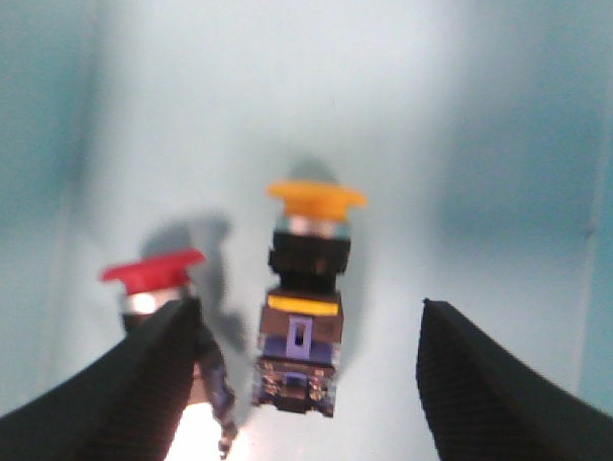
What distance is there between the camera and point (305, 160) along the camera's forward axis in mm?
219

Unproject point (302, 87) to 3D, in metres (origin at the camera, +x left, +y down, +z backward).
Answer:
(0.002, -0.063, -0.218)

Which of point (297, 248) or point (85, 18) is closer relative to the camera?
point (297, 248)

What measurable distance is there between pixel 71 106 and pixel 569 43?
8.52 inches

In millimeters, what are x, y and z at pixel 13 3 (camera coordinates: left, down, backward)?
(105, -81, -177)

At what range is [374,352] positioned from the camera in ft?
0.715

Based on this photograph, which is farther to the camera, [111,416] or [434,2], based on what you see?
[434,2]

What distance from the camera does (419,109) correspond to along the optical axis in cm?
21.6

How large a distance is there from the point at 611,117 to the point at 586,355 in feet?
0.322

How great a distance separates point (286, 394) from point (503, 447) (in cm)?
11.6

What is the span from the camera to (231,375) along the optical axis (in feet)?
0.723

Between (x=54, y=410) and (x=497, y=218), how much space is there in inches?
7.43

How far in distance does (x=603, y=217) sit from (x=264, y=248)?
0.141m

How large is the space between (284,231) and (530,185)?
4.31 inches

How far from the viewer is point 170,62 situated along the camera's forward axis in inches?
8.65

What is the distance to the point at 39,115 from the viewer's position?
20.0cm

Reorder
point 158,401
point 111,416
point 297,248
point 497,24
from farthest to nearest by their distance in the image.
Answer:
point 497,24
point 297,248
point 158,401
point 111,416

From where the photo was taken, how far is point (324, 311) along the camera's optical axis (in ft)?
0.590

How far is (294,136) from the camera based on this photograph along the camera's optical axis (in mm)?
219

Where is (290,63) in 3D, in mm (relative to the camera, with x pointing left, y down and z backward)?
(7, -74, -218)

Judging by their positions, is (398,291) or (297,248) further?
(398,291)

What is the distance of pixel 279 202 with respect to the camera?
0.219m

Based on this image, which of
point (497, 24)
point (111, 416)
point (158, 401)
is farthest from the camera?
point (497, 24)
